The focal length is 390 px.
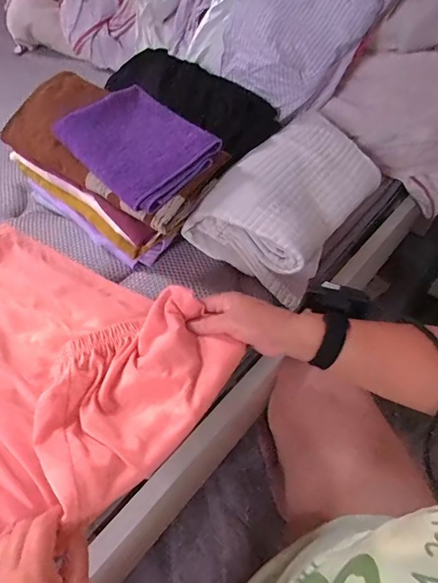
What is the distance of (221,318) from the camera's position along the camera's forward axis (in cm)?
41.9

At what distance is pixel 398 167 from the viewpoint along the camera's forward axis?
650 mm

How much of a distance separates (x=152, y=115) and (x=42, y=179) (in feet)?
0.627

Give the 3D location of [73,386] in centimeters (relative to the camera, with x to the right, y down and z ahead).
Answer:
(-14.2, 9.2, 37.8)

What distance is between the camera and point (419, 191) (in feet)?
2.160

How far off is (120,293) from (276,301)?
200 millimetres

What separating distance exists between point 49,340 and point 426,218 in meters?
0.647

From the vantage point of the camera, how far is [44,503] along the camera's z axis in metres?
0.346

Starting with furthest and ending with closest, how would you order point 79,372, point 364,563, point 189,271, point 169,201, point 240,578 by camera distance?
point 240,578 → point 189,271 → point 169,201 → point 79,372 → point 364,563

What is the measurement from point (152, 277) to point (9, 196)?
278mm

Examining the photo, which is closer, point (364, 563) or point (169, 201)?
point (364, 563)

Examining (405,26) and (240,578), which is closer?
(405,26)

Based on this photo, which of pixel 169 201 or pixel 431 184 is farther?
pixel 431 184

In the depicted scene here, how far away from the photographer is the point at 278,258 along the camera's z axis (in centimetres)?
48.7

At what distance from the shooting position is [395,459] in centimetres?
45.0

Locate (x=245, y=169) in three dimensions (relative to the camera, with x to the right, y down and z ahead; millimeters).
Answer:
(34, -158, 502)

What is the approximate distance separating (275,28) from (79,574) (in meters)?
0.616

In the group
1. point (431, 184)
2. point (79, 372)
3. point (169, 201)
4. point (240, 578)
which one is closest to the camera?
point (79, 372)

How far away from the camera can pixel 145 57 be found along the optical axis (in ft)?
2.021

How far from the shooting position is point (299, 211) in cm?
49.1

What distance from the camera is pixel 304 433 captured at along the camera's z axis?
0.498m

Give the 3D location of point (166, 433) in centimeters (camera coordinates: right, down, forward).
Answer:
(-5.0, 13.5, 36.9)

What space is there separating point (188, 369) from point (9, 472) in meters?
0.185
